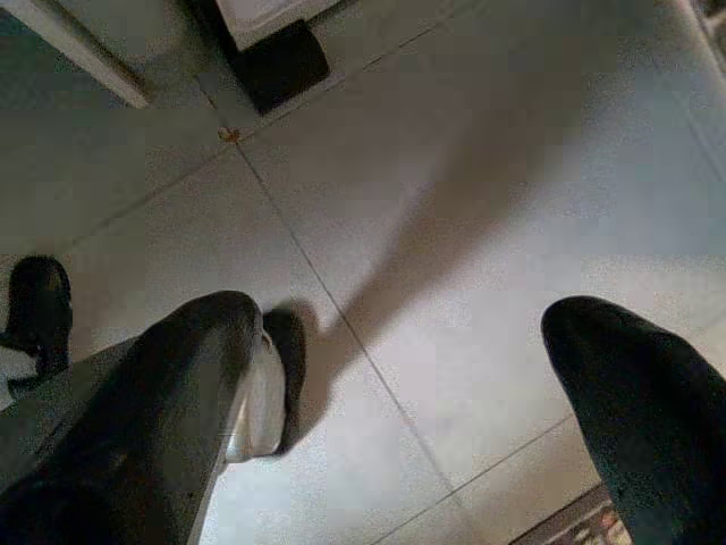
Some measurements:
viewer distance to the point at (627, 278) ... 67.1 cm
the point at (30, 290) z-depth ... 55.5 cm
estimated depth of the point at (267, 184) ... 60.8 cm
camera-to-point at (141, 219) distance ... 59.6 cm
lens-to-point at (457, 243) distance ... 63.6 cm
the point at (513, 310) observed depth ... 64.0 cm
the point at (593, 241) depth from viewpoint ... 65.8 cm
